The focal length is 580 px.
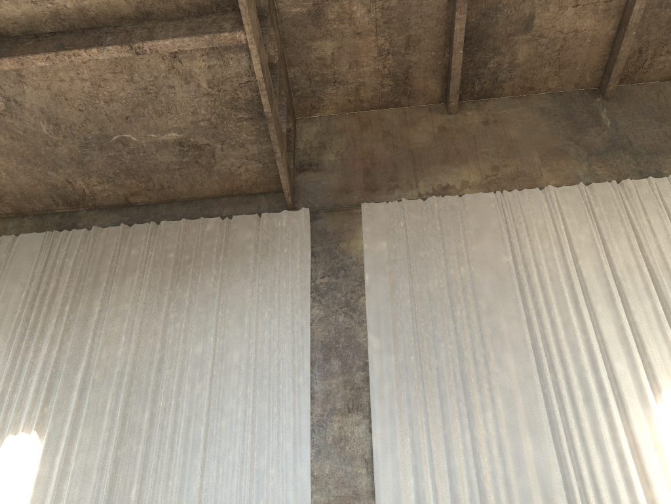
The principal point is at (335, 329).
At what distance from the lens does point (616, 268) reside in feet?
31.1

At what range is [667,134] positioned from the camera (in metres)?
11.2

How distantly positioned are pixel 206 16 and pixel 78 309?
5261 millimetres

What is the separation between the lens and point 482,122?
11943 millimetres

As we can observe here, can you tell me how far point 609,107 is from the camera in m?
11.8

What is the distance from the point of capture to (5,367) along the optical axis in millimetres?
9712

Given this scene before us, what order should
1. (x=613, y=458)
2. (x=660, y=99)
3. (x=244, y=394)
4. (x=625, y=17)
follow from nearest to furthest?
1. (x=613, y=458)
2. (x=244, y=394)
3. (x=625, y=17)
4. (x=660, y=99)

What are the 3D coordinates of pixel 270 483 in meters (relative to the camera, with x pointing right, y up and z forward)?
(-0.93, -2.18, 8.18)

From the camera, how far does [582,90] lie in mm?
12162

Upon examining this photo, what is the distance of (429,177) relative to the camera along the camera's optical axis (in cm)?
1126

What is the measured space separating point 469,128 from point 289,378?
667cm

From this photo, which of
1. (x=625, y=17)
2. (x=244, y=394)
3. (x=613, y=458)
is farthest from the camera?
(x=625, y=17)

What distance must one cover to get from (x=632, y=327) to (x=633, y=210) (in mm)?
2410

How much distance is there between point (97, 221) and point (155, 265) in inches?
78.9

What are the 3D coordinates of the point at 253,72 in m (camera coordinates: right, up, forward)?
(-1.31, 4.13, 9.25)

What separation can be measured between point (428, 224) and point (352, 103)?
3752 millimetres

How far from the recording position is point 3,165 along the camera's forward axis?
1072 centimetres

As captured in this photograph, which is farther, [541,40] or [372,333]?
[541,40]

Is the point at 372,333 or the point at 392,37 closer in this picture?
the point at 372,333

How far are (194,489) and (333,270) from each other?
14.4 ft

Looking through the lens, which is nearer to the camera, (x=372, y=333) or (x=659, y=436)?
(x=659, y=436)

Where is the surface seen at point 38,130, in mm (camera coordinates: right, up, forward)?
(-5192, 3492, 10083)

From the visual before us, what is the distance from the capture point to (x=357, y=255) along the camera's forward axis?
34.1 ft
